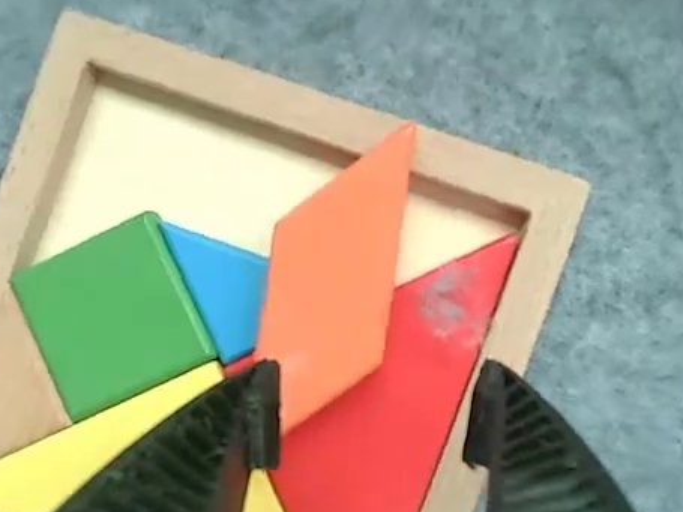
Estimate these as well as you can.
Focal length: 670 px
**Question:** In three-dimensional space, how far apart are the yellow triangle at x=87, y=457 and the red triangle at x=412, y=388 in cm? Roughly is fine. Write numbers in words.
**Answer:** seven centimetres

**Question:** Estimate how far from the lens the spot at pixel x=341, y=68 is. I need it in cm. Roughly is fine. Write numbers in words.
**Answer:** fifteen centimetres

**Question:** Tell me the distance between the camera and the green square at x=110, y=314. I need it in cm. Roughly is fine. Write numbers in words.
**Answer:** fifteen centimetres

